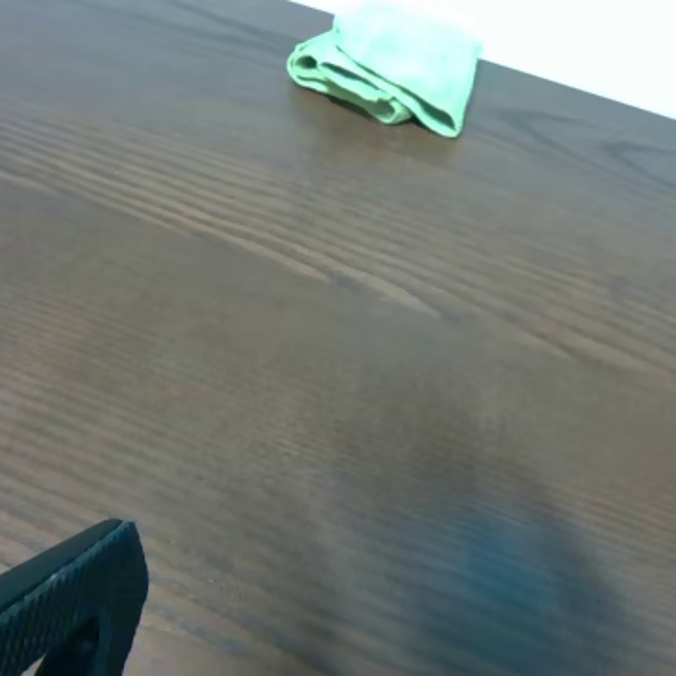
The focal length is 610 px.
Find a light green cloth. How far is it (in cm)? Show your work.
Location: (391, 62)
Edge pixels: (314, 38), (470, 90)
Apparent size = √((470 - 314)² + (90 - 38)²) = 164 px
True size ≈ 12.1 cm
Distance = focal length · true size / apparent size = 610 · 12.1 / 164 = 45.0 cm
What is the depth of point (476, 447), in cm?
27.2
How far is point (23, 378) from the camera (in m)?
0.25
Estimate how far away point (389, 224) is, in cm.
36.9
